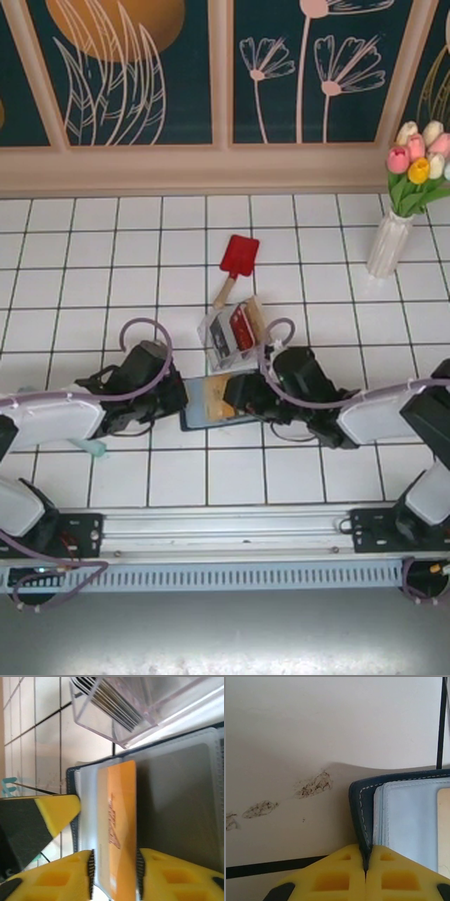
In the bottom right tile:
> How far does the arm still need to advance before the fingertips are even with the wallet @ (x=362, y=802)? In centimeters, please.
about 0.9 centimeters
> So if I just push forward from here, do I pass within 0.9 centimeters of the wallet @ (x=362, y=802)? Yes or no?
no
